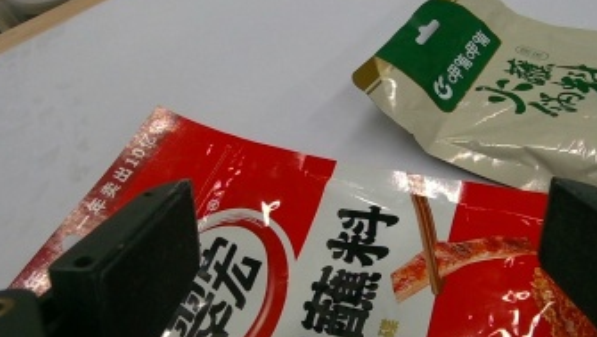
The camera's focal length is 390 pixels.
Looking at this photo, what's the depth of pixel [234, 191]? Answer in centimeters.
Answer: 18.6cm
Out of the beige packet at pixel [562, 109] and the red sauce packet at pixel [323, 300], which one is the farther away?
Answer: the beige packet
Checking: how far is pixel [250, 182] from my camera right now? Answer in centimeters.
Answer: 18.7cm
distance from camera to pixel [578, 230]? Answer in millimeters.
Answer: 75mm
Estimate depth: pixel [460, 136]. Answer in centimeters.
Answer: 17.7cm
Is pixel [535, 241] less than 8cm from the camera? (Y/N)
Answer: N
